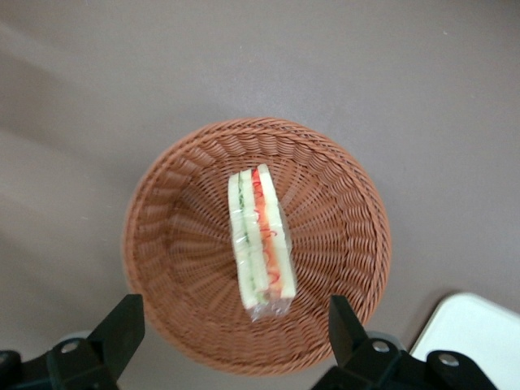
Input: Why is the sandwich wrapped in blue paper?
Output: It isn't; the wrapper is clear plastic.
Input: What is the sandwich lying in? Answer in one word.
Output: Basket
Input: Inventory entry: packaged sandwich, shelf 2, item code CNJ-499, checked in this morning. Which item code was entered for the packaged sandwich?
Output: CNJ-499
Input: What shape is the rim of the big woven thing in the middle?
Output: Its rim is round.
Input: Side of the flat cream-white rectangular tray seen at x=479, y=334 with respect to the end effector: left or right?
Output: right
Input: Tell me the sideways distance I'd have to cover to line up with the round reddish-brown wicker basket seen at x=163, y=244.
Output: left 10.7 cm
